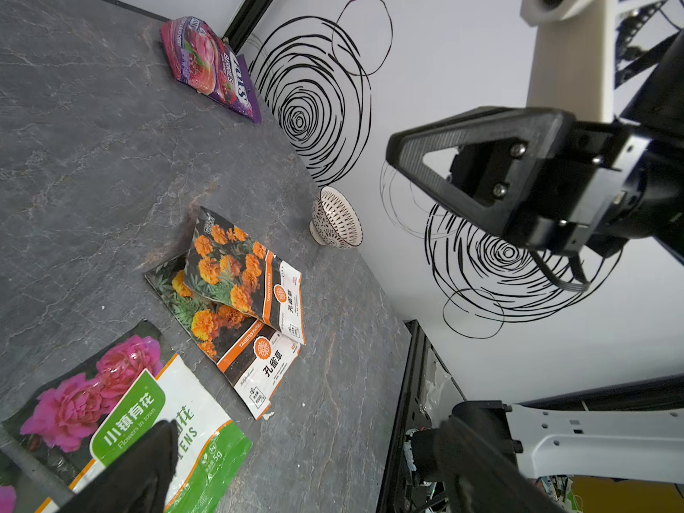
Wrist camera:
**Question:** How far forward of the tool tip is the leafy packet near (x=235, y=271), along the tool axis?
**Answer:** 234 millimeters

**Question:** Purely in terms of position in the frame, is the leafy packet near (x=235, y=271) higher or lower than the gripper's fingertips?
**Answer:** higher

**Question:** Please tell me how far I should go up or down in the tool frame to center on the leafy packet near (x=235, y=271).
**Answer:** 73 millimeters down

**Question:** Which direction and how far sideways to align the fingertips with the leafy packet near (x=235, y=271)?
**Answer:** 82 millimeters to the left

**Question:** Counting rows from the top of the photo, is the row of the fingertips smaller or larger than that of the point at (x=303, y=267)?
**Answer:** larger

